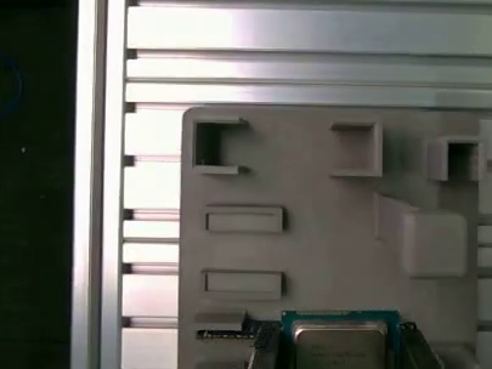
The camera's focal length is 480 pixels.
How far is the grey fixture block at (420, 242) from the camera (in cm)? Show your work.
Actual size ≈ 3.0 cm
Endpoints: (420, 209), (420, 277)
Size in pixels = 277 − 209 = 68 px
Distance from the camera = focal length × actual size / size in pixels = 480 × 3.0 / 68 = 21.2 cm
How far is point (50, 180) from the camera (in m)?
1.19
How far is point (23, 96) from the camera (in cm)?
119.6
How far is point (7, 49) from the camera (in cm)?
119.6
